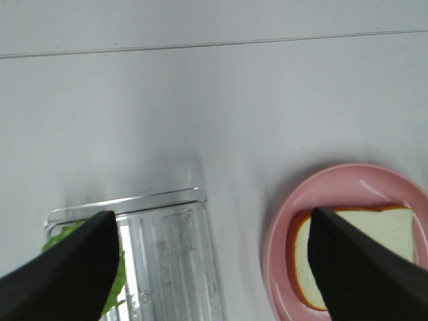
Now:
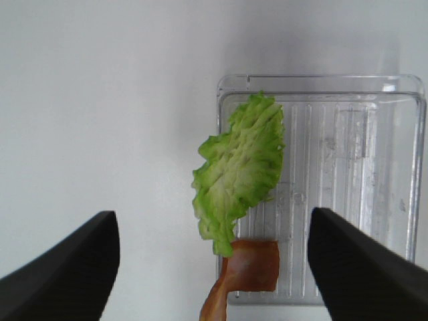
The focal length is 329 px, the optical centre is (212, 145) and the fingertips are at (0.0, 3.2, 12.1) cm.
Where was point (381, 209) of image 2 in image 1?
[214, 290]
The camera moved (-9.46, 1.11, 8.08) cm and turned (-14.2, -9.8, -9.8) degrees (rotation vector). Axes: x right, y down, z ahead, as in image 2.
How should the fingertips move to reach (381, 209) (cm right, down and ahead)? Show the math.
In image 1: (214, 290)
Lens distortion: small
Without the rotation = (214, 290) rotated by (14.2, 9.8, 9.8) degrees = (252, 205)
Shift in x = 252 - 381 = -129 px
Pixels from centre = 252 - 212 = 40 px
Depth = (focal length * move right - pixels from centre * move ahead) / shift = (329 * (-9.46) - 40 * 8.08) / (-129) = (-3112.34 - 323.2) / (-129) = -3435.54 / (-129) = 26.6 cm
Right of the camera ≈ 13.5 cm
Down from the camera ≈ 5.1 cm
From the fingertips = (right, down, depth) - fingertips = (13.5, 5.1, 26.6) - (0.0, 3.2, 12.1) = (13.5, 1.9, 14.5) cm
Is that point where the fingertips would close? no
